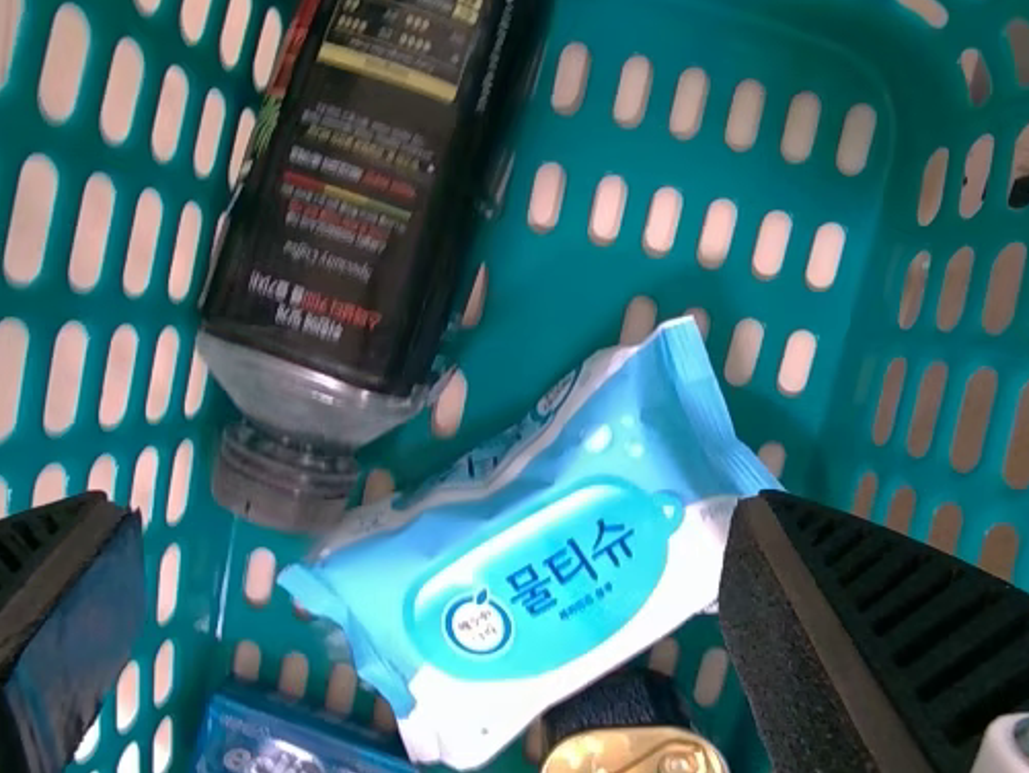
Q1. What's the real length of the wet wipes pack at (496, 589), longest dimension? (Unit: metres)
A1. approximately 0.14 m

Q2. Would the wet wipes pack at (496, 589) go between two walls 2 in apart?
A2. no

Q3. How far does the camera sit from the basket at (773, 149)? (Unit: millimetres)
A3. approximately 255 mm

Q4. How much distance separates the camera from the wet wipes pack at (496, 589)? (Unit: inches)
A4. approximately 9 in

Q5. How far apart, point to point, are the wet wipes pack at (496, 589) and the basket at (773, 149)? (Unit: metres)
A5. approximately 0.16 m

